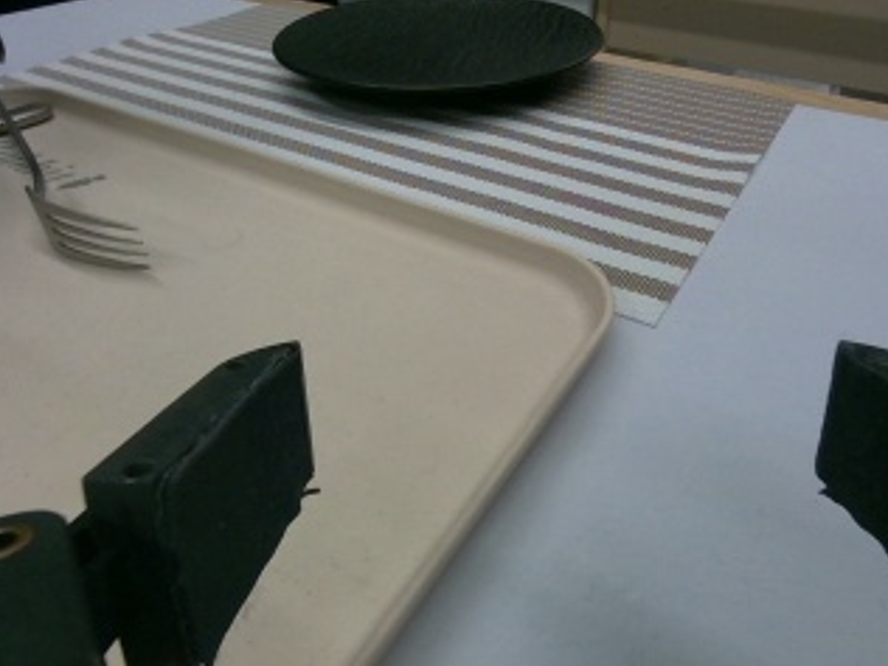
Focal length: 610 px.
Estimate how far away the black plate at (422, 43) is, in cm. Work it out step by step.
Physical size ≈ 20.1 cm
Opposite edges: (273, 44), (602, 44)
Apparent size = 602 − 273 = 329 px
Depth = focal length × physical size ÷ apparent size = 610 × 20.1 ÷ 329 = 37.3 cm
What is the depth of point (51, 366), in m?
0.186
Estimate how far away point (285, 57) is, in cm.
35.6
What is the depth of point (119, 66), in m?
0.408
